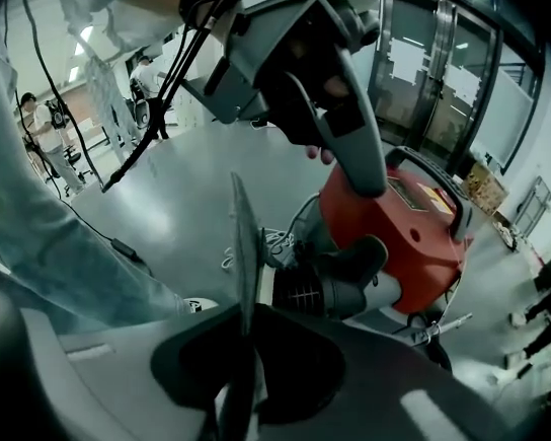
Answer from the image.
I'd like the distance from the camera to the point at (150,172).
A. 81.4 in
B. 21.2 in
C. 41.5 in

C

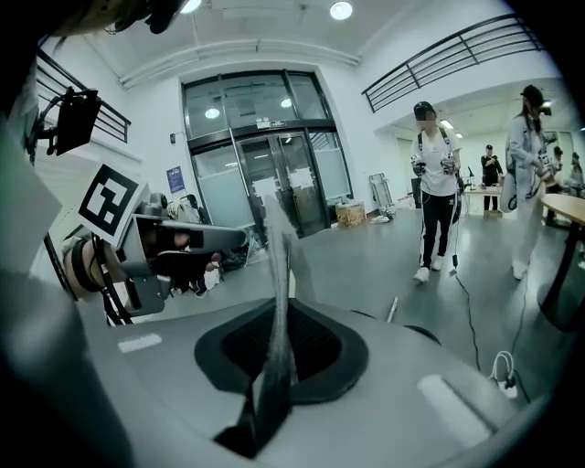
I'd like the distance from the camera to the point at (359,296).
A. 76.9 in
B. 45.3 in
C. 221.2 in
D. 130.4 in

B

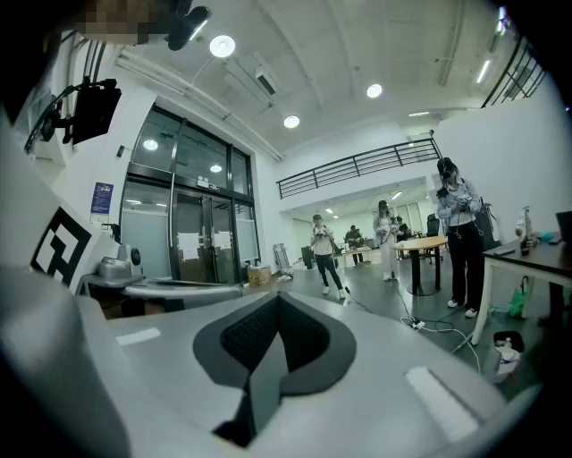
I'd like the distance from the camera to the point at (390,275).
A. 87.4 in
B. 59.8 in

A

